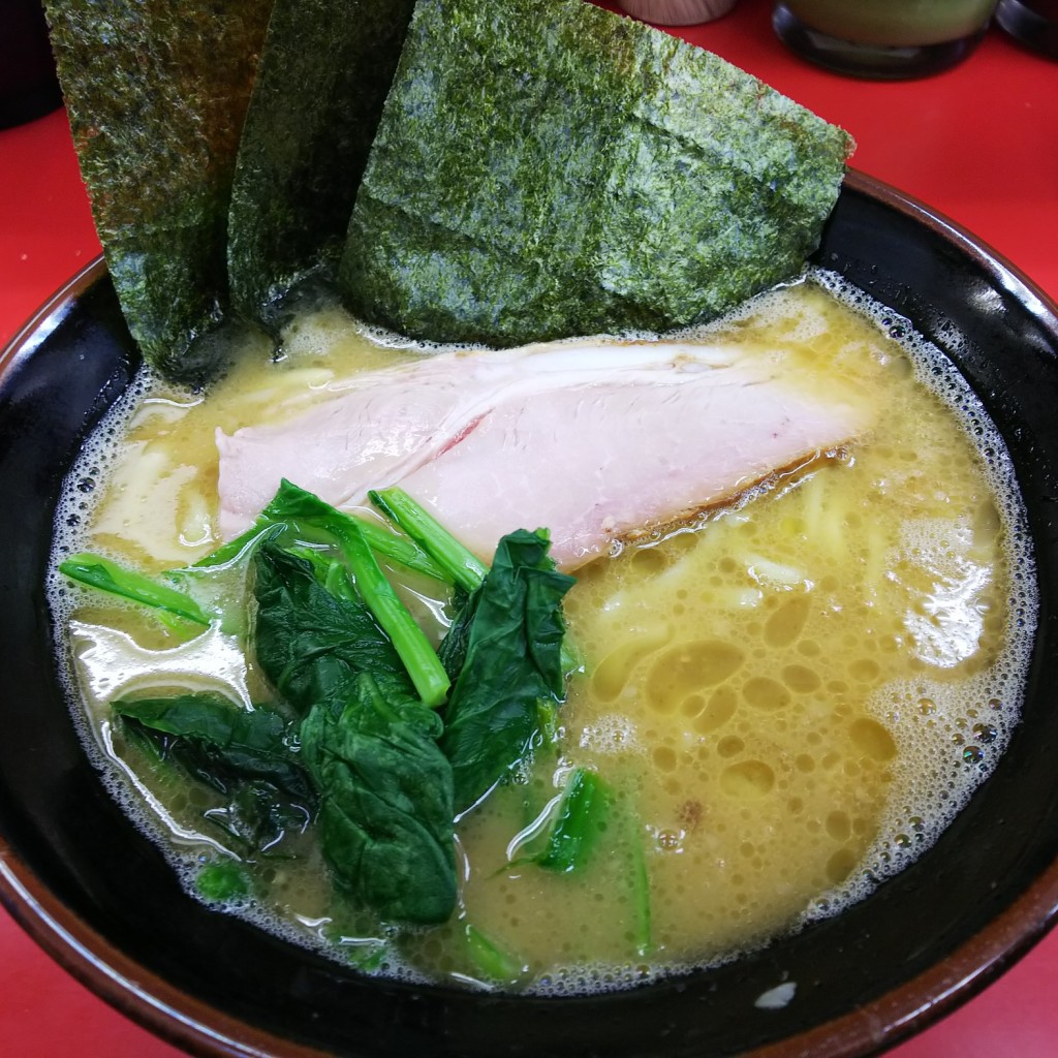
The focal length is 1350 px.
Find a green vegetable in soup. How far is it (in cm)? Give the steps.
Pixel: (504, 664)
Edge pixels: (463, 810), (536, 531)
Span in the image = √((536 − 463)² + (810 − 531)²) = 288 px
True span ≈ 4.5 cm
Depth = focal length × true span / span in the image = 1350 × 4.5 / 288 = 21.1 cm
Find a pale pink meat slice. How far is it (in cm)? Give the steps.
Pixel: (540, 442)
Edge pixels: (223, 464), (864, 422)
Span in the image = √((864 − 223)² + (464 − 422)²) = 642 px
True span ≈ 11.9 cm
Depth = focal length × true span / span in the image = 1350 × 11.9 / 642 = 25.0 cm
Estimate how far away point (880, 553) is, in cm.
23.6
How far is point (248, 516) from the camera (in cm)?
23.8
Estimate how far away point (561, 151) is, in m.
0.252
